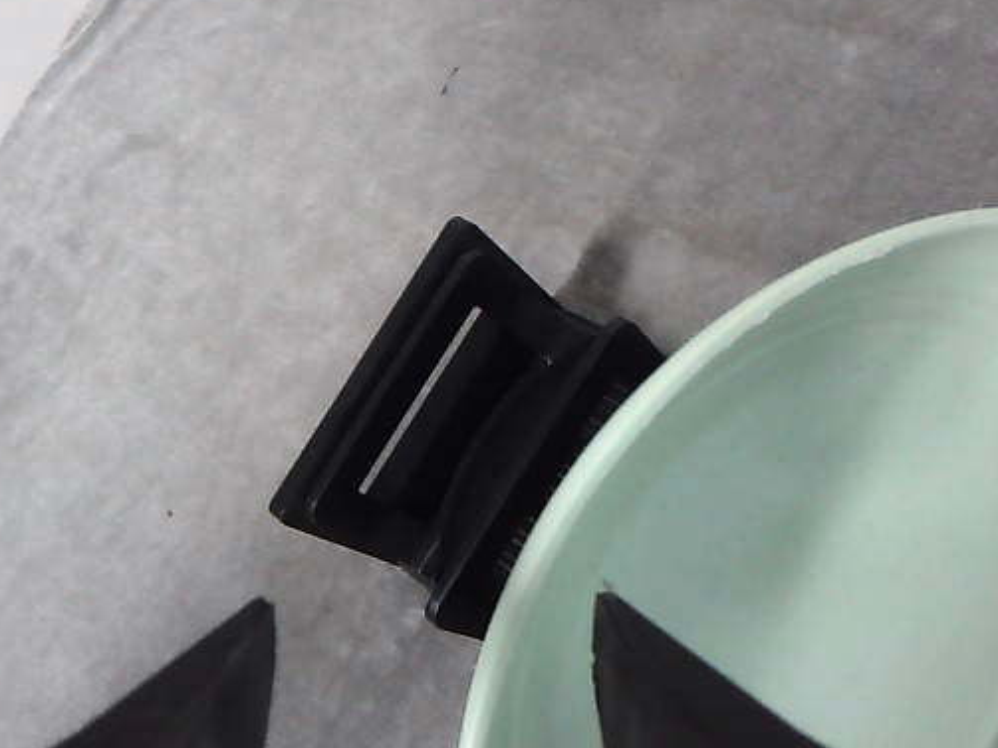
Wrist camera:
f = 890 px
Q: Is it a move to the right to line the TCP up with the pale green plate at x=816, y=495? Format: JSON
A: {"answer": true}
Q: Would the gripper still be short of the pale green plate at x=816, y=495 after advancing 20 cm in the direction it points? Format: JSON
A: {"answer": false}
